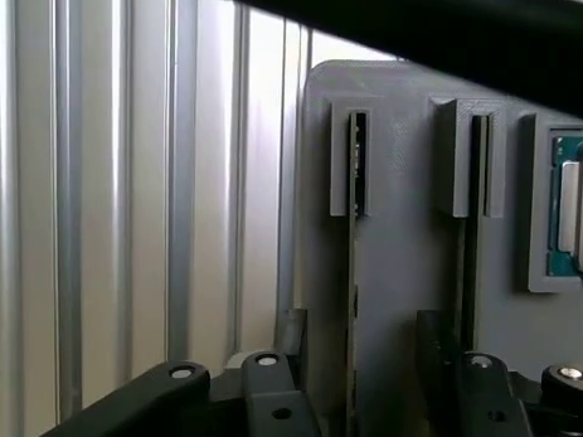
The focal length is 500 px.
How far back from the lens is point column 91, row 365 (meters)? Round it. About 0.19 m.
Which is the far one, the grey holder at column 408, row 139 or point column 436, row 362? The grey holder at column 408, row 139.
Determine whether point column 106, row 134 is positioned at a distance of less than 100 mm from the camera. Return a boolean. False
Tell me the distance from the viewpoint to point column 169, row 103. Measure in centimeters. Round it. About 18 cm.
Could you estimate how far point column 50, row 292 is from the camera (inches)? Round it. About 7 in.
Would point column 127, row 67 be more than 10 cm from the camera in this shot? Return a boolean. True
